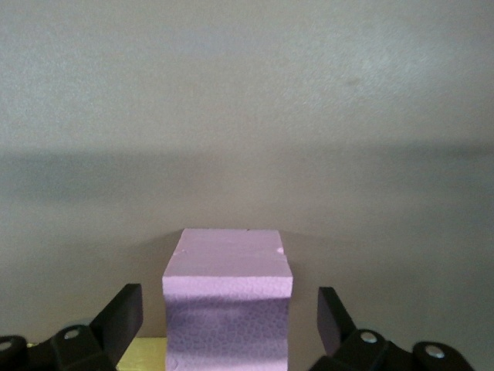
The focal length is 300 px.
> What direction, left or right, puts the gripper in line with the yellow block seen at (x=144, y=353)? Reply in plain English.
Measured against the claw, the yellow block seen at (x=144, y=353) lies left.
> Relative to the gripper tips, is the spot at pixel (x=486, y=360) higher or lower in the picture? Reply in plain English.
In the picture, the spot at pixel (x=486, y=360) appears lower than the gripper tips.
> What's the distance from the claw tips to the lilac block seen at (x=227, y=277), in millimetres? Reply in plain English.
The separation between the fingertips and the lilac block seen at (x=227, y=277) measures 44 millimetres.
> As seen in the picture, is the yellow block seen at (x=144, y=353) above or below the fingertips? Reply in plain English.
The yellow block seen at (x=144, y=353) appears below the fingertips in the picture.
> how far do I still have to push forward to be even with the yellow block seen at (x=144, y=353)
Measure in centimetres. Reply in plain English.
Counting only the direction the gripper points, the yellow block seen at (x=144, y=353) is ahead of the jaw tips by 2.2 centimetres.
